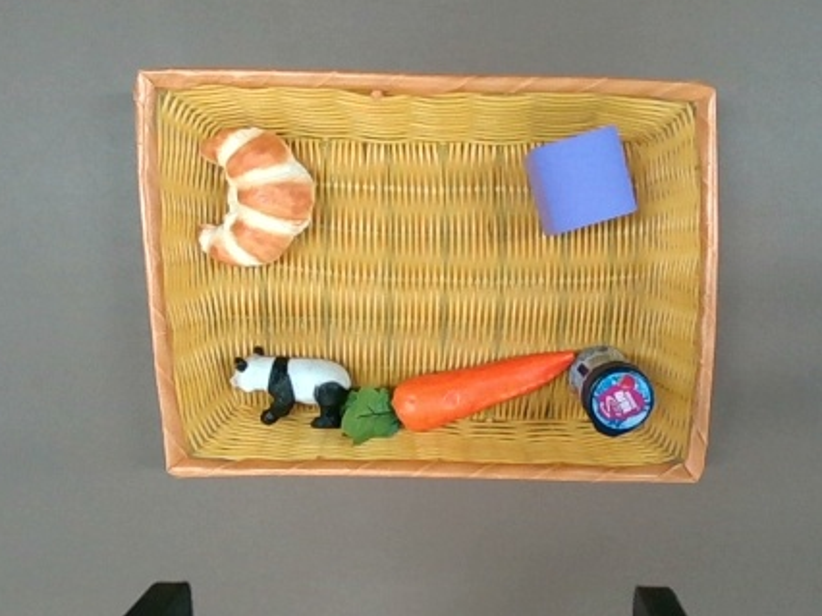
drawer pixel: no drawer visible
width (the orange-yellow woven tray at (417, 263)): 28 cm
